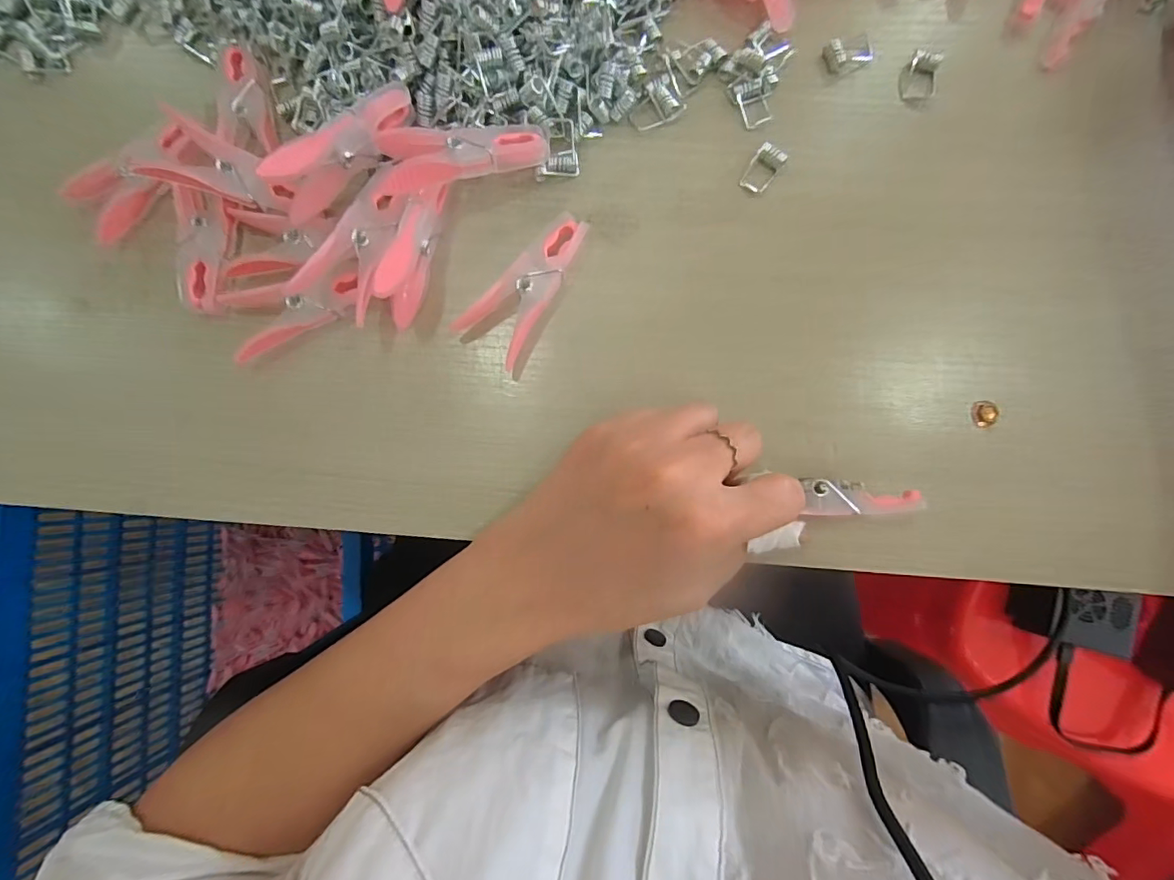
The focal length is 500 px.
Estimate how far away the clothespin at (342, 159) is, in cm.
22.9
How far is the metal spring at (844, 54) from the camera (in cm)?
25.0
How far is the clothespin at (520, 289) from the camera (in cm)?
24.1
